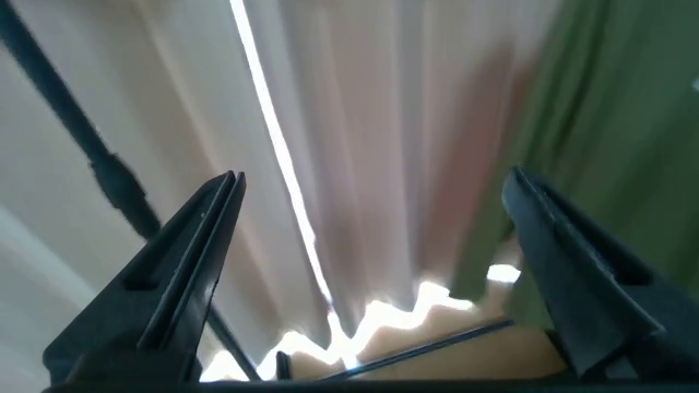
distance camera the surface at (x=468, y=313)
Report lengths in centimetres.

approx. 102.3cm

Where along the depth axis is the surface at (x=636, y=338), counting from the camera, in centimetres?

approx. 8.9cm

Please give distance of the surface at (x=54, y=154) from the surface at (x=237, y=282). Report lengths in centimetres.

approx. 41.9cm

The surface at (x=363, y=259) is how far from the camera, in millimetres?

approx. 864mm

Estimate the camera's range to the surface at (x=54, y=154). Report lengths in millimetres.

approx. 471mm

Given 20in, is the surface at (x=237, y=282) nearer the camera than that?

nope

